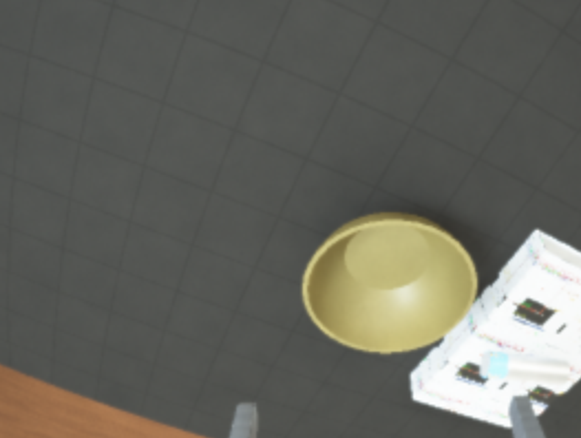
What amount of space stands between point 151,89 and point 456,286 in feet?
0.772

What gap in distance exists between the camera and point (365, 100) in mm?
315

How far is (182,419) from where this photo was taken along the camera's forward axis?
0.510 meters

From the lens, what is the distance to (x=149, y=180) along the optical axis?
36.0 cm

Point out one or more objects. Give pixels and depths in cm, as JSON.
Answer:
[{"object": "battery", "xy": [524, 368], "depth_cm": 36.8}, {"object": "bowl", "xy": [389, 284], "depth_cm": 38.5}, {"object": "book", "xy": [531, 319], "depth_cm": 36.4}]

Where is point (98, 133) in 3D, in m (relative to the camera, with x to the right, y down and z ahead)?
(-0.126, -0.057, 0.343)

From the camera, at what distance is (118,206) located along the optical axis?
0.374 meters

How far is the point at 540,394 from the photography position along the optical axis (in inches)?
16.17

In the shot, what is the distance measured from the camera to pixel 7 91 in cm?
33.0

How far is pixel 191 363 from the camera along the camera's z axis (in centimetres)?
46.0

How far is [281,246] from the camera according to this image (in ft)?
1.249

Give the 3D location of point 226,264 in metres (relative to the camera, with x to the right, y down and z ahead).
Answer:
(-0.047, 0.032, 0.394)
